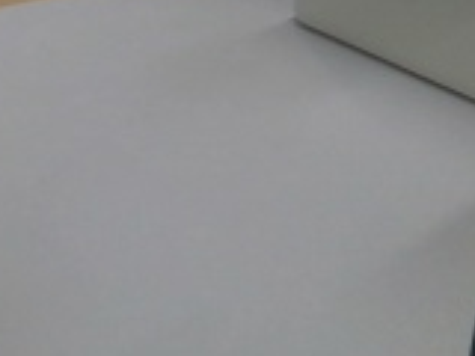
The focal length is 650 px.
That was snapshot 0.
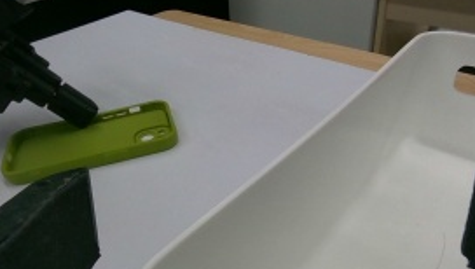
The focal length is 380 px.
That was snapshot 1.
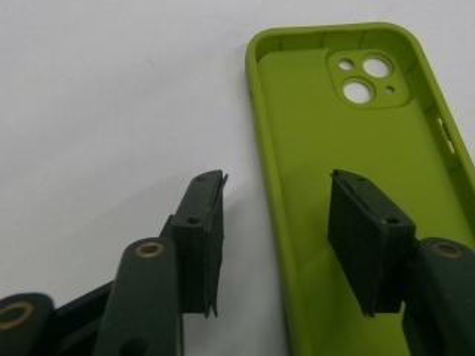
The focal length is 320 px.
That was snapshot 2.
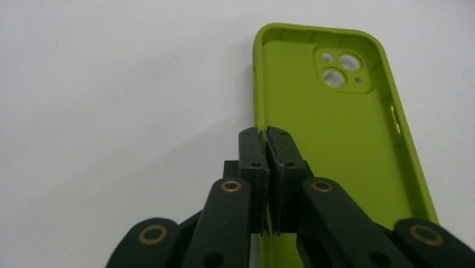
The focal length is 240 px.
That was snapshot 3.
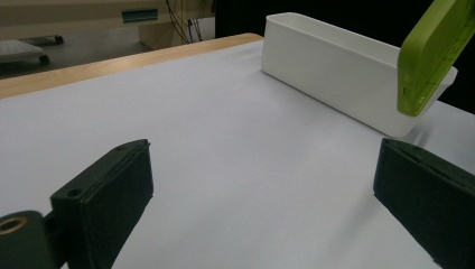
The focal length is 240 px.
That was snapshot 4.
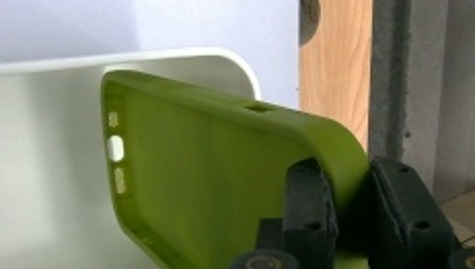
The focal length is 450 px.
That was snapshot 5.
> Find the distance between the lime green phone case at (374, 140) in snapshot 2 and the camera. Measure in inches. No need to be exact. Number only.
5
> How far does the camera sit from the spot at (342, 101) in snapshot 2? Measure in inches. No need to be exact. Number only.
5
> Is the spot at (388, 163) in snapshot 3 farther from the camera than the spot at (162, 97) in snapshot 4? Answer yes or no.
No.
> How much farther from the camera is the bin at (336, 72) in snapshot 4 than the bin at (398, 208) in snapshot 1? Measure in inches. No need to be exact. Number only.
4
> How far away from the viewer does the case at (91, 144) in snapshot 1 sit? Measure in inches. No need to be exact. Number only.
14
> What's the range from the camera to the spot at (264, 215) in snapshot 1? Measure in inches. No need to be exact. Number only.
7
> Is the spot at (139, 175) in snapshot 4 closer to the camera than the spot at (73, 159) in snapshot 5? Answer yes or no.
Yes.
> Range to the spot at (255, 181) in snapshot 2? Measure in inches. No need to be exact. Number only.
5
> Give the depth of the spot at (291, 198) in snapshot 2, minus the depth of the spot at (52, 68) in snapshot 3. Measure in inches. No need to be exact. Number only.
-1
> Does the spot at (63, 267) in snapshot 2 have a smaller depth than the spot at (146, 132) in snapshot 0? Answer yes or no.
Yes.
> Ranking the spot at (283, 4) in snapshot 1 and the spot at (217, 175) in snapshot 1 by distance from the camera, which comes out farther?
spot at (283, 4) in snapshot 1
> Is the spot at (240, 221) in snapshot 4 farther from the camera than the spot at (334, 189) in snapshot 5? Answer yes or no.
Yes.
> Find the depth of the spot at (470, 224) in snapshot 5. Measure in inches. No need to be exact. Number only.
55
